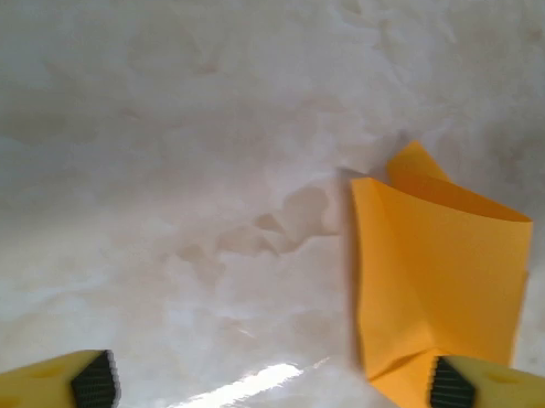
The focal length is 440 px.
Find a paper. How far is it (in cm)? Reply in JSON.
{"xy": [445, 250], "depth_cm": 20.0}
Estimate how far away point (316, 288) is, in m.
0.207
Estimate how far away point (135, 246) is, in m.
0.168
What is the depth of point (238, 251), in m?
0.188
